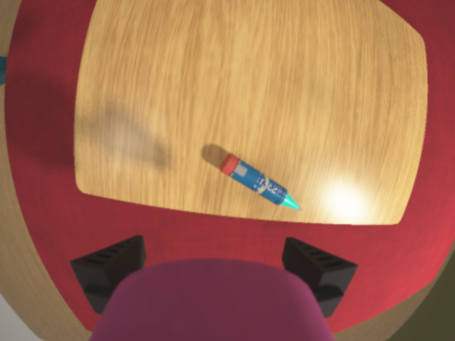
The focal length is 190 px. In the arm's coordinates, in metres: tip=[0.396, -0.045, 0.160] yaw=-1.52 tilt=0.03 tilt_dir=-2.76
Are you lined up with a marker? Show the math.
Marker: pixel (257, 182)
Where the gripper would land: (214, 203)
Gap right in the picture: about 0.034 m
Gap up in the picture: about 0.026 m
Picture right, in the arm's axes = (cos(yaw), sin(yaw)) = (cos(-1.52), sin(-1.52)) = (0.051, -0.999)
Picture up, in the arm's axes = (-sin(yaw), cos(yaw)) = (0.999, 0.051)
Move = gap right * picture right + gap up * picture up = 0.034 * (0.051, -0.999) + 0.026 * (0.999, 0.051) = (0.028, -0.033) m
Goal = tip + move = (0.396, -0.045) + (0.028, -0.033) = (0.424, -0.078) m
Distance to move = sqrt(0.028^2 + (-0.033)^2) = 0.043 m
Lined up (within 0.02 m)? 0.043 >= 0.02, so no
